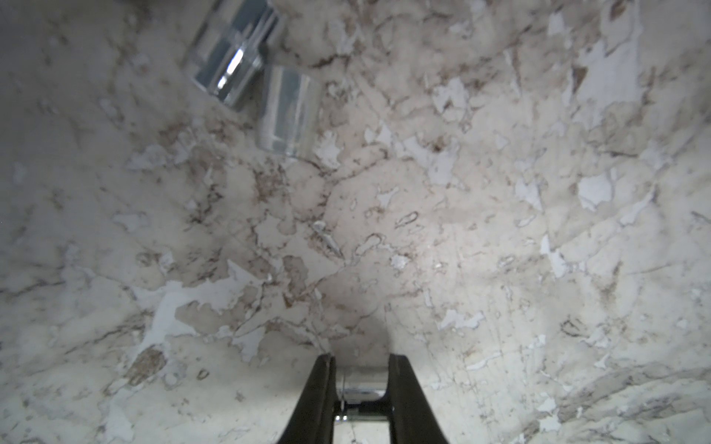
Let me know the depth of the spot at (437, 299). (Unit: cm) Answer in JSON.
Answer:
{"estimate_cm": 9.9}
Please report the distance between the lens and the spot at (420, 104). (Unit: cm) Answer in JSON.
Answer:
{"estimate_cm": 8.1}
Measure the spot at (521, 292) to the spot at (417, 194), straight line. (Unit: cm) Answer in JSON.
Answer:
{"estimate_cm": 6.0}
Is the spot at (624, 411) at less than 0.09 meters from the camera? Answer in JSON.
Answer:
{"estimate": false}
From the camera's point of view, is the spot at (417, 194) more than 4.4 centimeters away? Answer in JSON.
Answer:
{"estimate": true}
